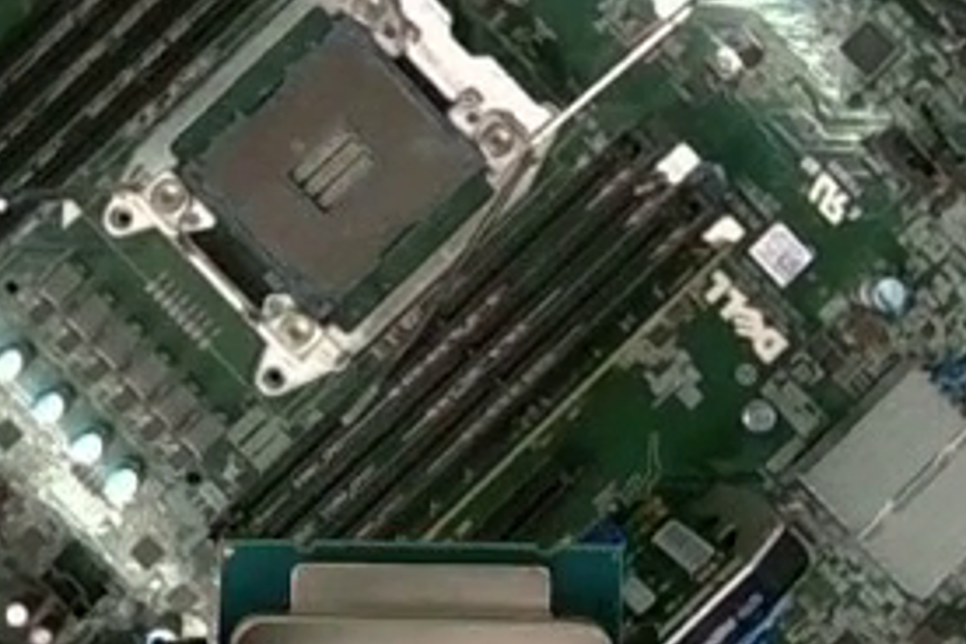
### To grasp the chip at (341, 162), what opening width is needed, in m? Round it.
0.06

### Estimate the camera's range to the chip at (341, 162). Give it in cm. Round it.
35

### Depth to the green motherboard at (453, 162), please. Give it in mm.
349

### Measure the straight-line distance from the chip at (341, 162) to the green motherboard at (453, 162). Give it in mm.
28

